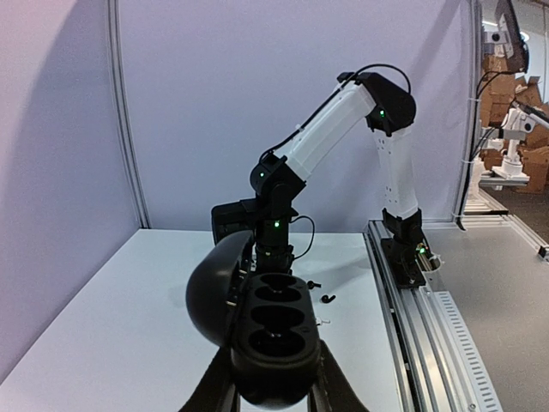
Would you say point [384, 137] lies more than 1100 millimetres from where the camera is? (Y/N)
N
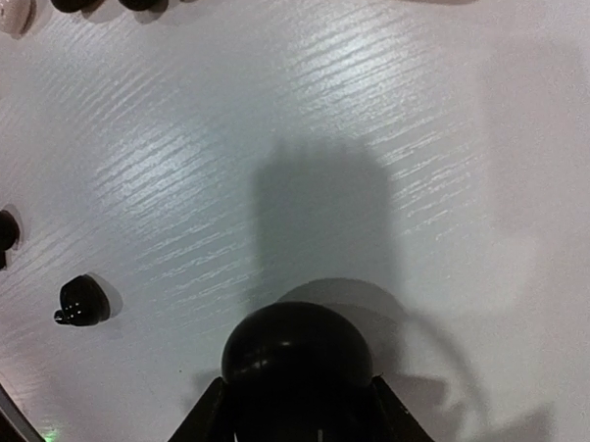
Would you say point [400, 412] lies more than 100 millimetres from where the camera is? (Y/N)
N
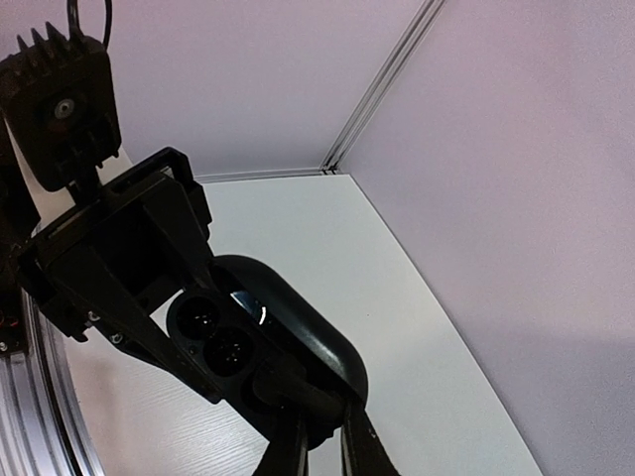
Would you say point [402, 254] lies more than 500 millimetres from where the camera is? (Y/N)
Y
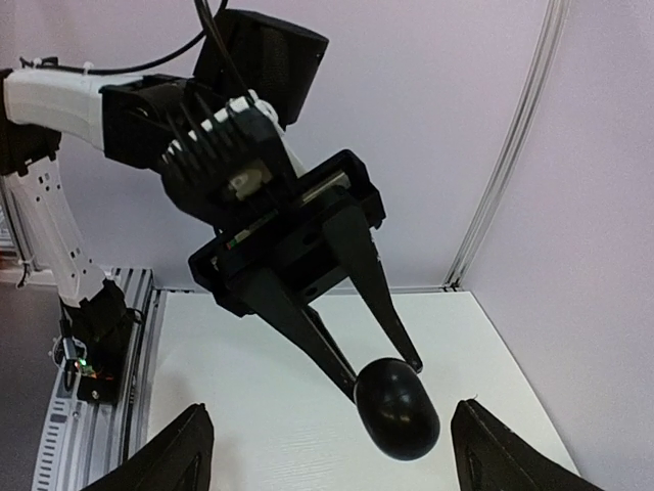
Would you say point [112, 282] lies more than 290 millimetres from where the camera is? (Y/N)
Y
